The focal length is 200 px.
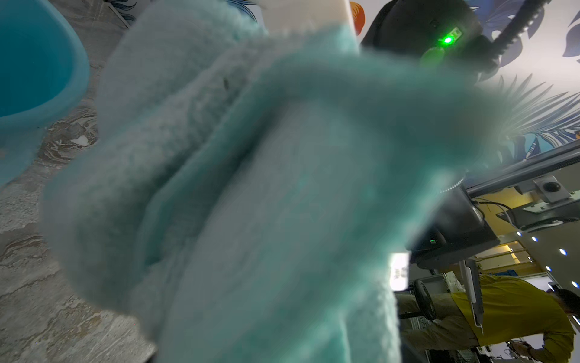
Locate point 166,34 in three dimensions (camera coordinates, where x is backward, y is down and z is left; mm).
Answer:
(-61, -40, 36)

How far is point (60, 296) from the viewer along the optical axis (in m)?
0.249

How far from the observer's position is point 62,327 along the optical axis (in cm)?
24.0

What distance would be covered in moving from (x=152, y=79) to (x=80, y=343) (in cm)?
35.5

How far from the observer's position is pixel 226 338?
0.150 ft

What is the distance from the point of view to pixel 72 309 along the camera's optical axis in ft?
0.824

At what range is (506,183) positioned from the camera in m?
0.515

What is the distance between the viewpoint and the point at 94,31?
365 millimetres

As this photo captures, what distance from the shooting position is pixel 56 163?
0.303 meters

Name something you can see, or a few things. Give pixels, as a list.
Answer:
- cloth [282,189]

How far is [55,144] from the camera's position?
0.310 meters

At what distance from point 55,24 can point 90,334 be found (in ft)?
1.100

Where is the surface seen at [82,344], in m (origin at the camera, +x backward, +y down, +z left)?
(-0.247, 0.195, 0.249)

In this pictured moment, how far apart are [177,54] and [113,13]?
0.539 m
